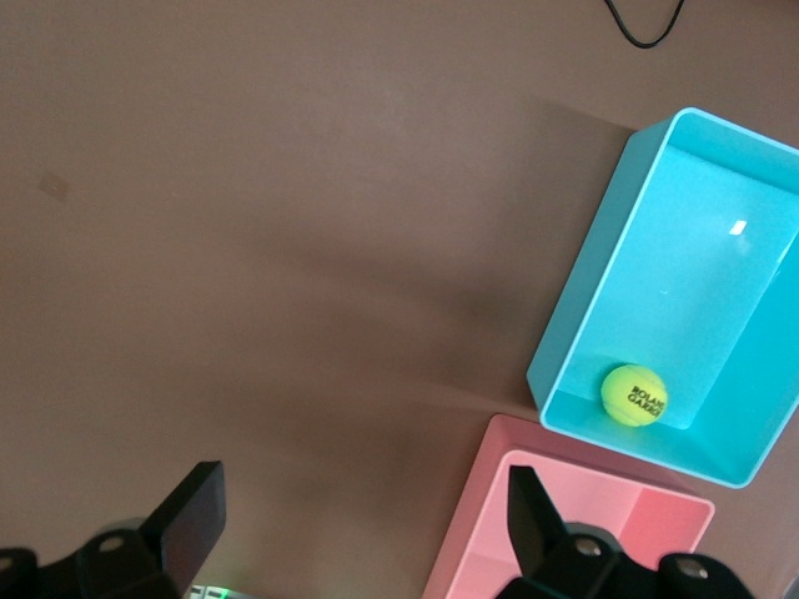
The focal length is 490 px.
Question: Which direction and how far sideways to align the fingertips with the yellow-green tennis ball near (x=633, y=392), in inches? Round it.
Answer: Right by 10 inches.

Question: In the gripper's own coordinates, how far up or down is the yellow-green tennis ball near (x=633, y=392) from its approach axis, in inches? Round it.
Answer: Down by 3 inches.

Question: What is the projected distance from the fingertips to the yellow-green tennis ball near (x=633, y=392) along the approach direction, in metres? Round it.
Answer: About 0.35 metres.

